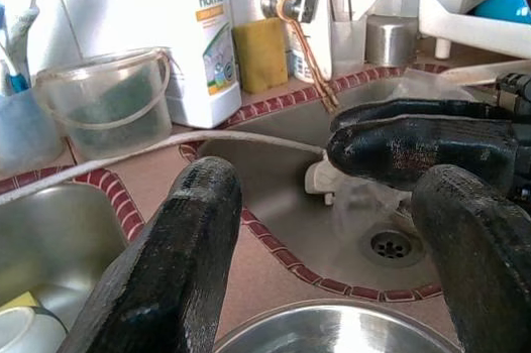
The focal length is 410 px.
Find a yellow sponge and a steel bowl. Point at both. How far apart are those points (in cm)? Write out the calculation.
Yellow sponge: at (260, 38), depth ≈ 54.4 cm
Steel bowl: at (343, 346), depth ≈ 21.2 cm
Gap in the image plane ≈ 26.1 cm
Depth gap = 54.4 − 21.2 = 33.2 cm
Straight-line distance = √(gap in the image plane² + depth gap²) = √(26.1² + 33.2²) = 42.2 cm
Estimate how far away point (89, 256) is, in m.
0.430
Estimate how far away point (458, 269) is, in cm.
8.2
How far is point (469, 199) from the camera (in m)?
0.083
